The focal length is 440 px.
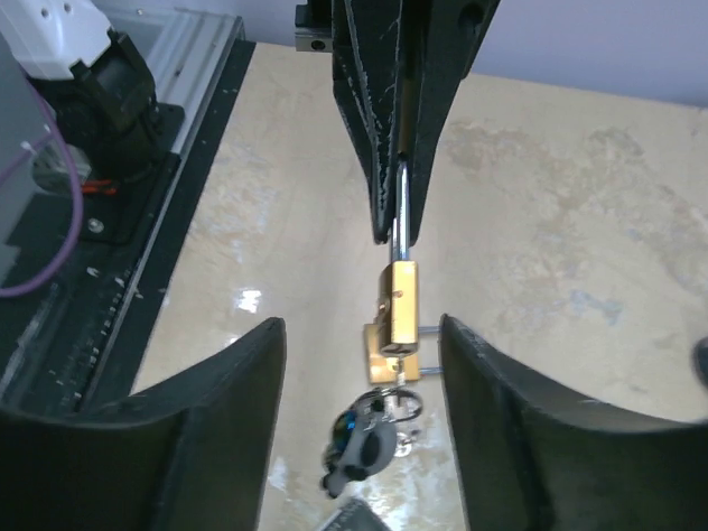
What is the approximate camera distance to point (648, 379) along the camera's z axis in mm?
420

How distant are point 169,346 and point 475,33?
14.62 inches

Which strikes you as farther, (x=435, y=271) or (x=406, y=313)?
(x=435, y=271)

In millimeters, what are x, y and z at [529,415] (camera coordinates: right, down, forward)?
(27, 23, 67)

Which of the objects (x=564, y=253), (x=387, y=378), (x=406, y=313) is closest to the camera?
(x=406, y=313)

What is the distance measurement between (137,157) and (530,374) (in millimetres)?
470

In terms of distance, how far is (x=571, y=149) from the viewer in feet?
1.859

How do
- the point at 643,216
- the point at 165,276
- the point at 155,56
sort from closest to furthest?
the point at 165,276, the point at 643,216, the point at 155,56

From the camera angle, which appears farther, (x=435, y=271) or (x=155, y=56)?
(x=155, y=56)

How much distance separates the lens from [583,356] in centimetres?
42.7

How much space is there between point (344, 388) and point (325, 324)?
64mm

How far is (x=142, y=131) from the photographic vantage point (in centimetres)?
45.1

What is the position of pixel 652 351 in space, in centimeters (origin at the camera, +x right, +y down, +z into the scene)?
(30.3, 8.7, 43.4)

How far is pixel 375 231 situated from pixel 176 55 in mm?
557

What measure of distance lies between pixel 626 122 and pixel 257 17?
0.541 m

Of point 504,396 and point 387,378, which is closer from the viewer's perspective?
point 504,396

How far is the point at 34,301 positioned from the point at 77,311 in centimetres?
4.1

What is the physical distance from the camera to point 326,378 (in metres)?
0.402

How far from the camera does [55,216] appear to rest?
45.8 centimetres

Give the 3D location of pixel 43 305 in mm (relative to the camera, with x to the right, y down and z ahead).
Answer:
(-290, 37, 412)

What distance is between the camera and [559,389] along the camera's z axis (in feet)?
0.277

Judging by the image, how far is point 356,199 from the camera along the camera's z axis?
0.503 metres

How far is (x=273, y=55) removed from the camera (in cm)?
61.7
